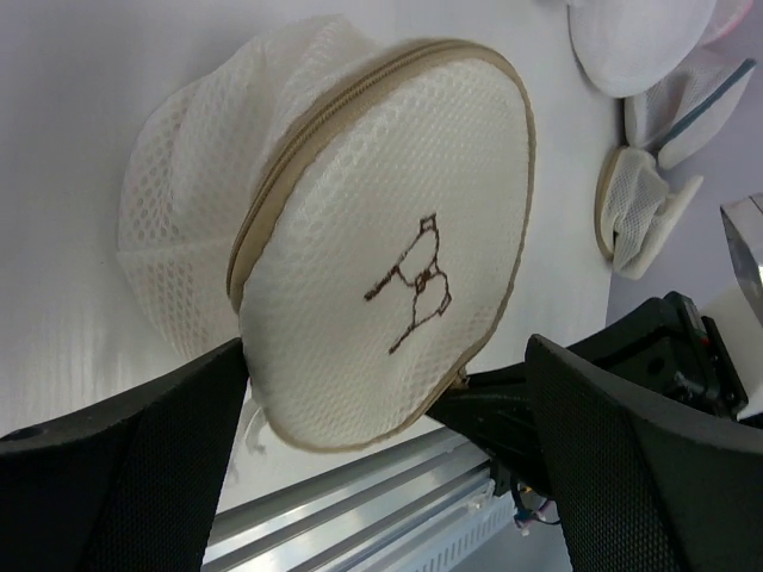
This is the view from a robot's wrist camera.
What is the distance that the fingertips are from the tan zip at (x=417, y=56) (centimetres)?
8.5 centimeters.
Does the laundry bag at (x=327, y=197) lie left or right of the jaws?
Left.
How far in the gripper's pointing direction does the laundry bag at (x=327, y=197) lie beyond the fingertips (centimetres)?
1.0 centimeters.
